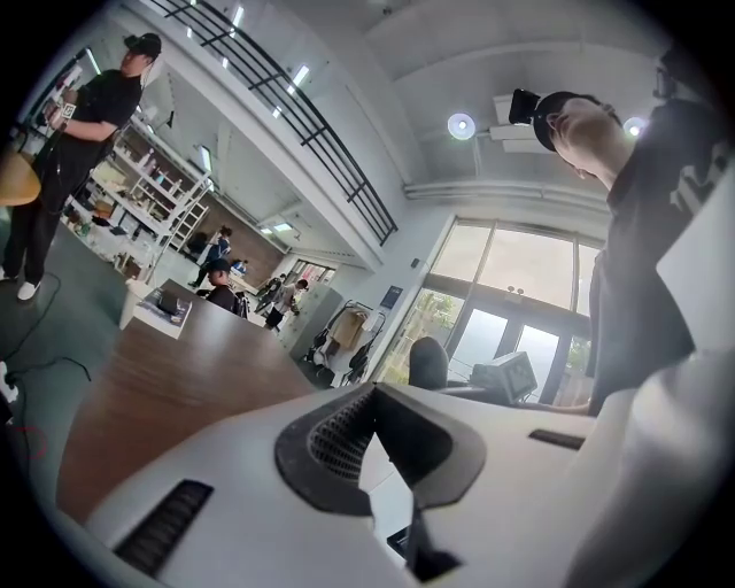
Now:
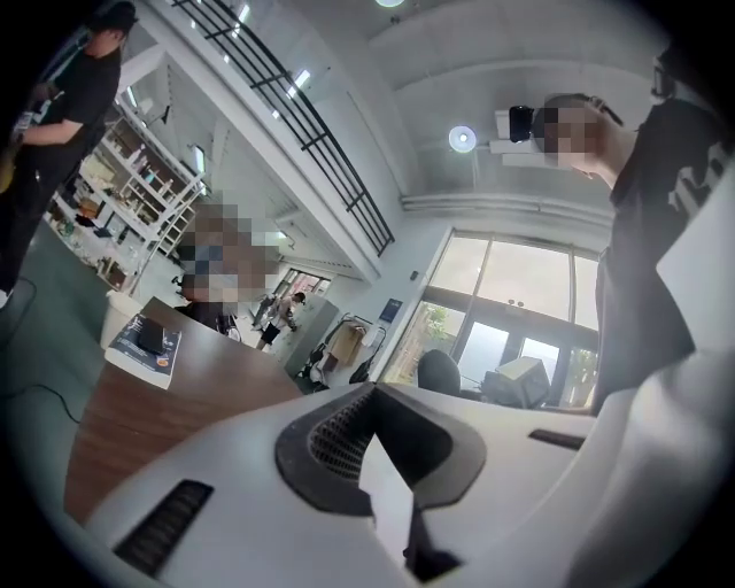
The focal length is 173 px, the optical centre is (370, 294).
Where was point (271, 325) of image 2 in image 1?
[274, 309]
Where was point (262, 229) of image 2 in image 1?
[269, 221]
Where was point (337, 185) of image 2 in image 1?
[337, 177]
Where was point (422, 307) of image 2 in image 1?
[425, 295]
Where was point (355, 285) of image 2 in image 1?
[359, 273]
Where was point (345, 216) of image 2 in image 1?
[346, 207]
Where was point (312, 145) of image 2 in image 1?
[312, 139]
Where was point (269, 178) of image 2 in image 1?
[273, 173]
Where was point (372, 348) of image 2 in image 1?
[372, 333]
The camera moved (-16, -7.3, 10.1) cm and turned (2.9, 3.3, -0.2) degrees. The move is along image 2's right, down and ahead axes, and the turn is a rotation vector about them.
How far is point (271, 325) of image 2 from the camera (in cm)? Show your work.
Same point in image 1: (274, 309)
Lens distortion: too large to triangulate
Depth by eye: about 307.8 cm
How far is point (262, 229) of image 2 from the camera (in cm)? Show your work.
Same point in image 1: (269, 221)
Lens distortion: too large to triangulate
Depth by eye: about 432.7 cm
